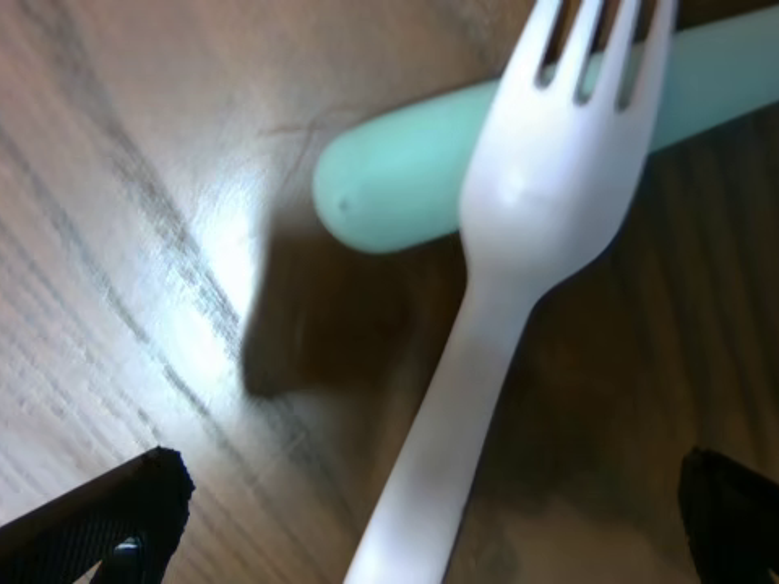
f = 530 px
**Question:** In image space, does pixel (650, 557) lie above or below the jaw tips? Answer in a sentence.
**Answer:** Pixel (650, 557) appears below the jaw tips in the image.

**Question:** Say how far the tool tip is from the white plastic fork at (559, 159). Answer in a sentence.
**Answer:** The white plastic fork at (559, 159) sits 6.0 centimeters from the gripper's fingertips.

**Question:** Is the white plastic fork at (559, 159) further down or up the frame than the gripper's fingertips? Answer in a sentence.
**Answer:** The white plastic fork at (559, 159) is further up in the frame.

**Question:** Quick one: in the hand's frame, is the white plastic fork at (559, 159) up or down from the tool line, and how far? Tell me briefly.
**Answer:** The gripper should go 5.5 centimeters up.

